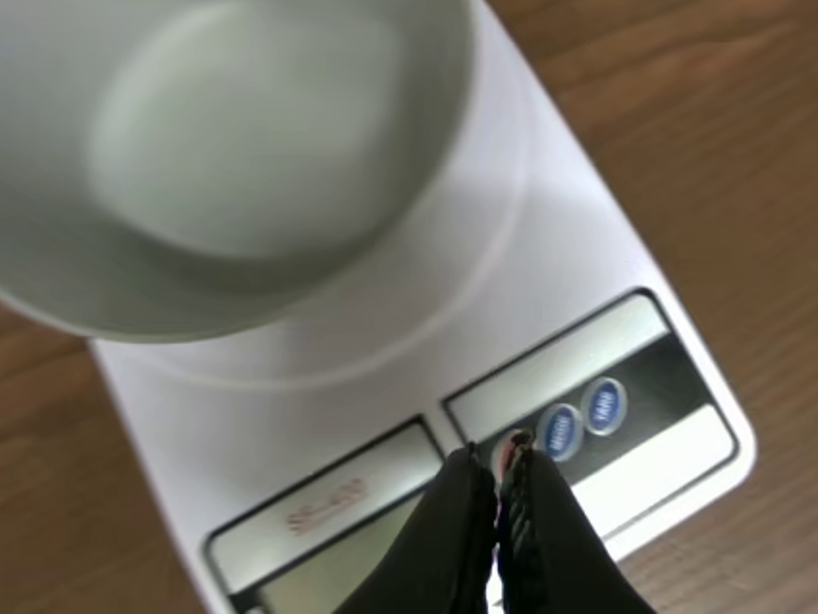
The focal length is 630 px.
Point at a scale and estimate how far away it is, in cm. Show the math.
Location: (500, 325)
Endpoints: (168, 525), (630, 226)
Span in pixels = sqrt((630 - 168)^2 + (525 - 226)^2) = 550 px
Actual span: about 15.2 cm
Distance = focal length * actual span / span in pixels = 630 * 15.2 / 550 = 17.4 cm
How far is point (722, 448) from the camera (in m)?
0.177
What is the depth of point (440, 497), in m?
0.077
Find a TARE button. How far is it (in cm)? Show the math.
Location: (560, 429)
Endpoints: (561, 404), (561, 460)
Span in pixels = 460 - 404 = 56 px
Actual span: about 1.5 cm
Distance = focal length * actual span / span in pixels = 630 * 1.5 / 56 = 16.9 cm
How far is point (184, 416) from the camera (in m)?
0.172
